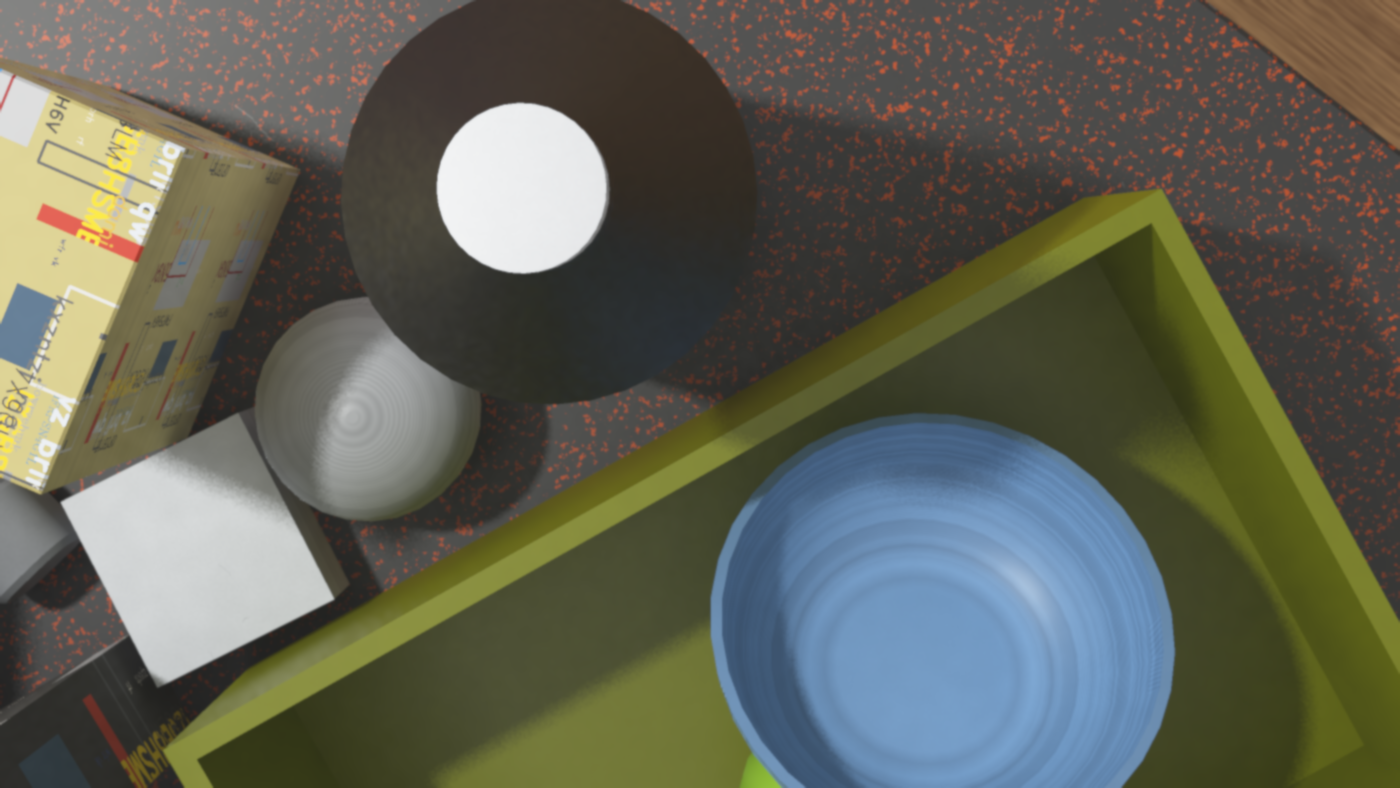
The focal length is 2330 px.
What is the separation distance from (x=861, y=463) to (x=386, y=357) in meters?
0.14

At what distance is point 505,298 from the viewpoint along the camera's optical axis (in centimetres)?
45.0

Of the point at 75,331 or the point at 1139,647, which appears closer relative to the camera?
the point at 75,331

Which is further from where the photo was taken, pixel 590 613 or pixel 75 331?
pixel 590 613

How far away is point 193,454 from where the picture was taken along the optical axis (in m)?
0.70

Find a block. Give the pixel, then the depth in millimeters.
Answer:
[204,548], 698 millimeters

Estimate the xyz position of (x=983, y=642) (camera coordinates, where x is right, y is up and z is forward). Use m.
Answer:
(0.082, -0.072, 0.673)

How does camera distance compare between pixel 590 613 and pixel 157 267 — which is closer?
pixel 157 267

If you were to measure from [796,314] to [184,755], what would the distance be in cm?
23.4

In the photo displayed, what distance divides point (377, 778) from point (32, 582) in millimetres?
122

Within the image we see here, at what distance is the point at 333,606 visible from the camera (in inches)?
28.79

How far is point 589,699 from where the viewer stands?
2.396ft

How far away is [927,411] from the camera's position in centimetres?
72.5

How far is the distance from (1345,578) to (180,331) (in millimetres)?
323

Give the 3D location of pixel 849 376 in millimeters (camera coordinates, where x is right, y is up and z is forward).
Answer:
(39, 5, 607)

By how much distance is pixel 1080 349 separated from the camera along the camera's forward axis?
72.4 centimetres

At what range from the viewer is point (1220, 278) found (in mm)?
725

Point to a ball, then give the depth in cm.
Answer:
[361, 416], 66.0 cm

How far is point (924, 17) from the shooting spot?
0.72 metres
